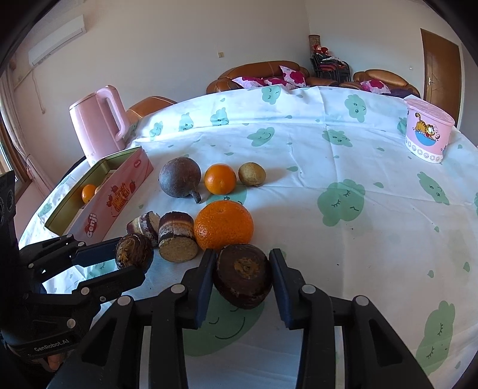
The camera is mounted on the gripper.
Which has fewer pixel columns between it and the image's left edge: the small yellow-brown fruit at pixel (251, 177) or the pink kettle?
the pink kettle
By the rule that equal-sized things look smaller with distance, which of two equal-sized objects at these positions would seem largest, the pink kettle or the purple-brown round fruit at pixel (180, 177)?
the purple-brown round fruit
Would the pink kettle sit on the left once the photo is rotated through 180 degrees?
no
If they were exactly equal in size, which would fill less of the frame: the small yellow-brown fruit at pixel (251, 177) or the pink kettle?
the pink kettle
